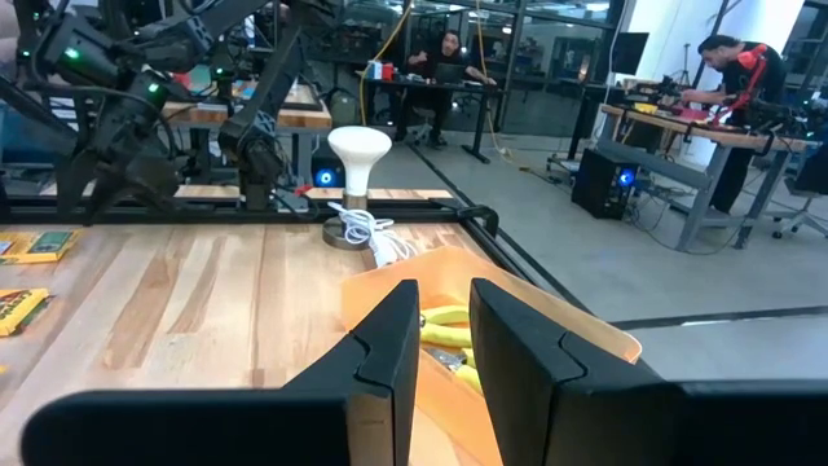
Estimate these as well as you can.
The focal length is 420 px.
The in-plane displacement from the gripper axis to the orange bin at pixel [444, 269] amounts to 1.2 in right and 7.4 in down.
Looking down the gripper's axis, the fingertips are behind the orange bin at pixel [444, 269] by 15.7 in.
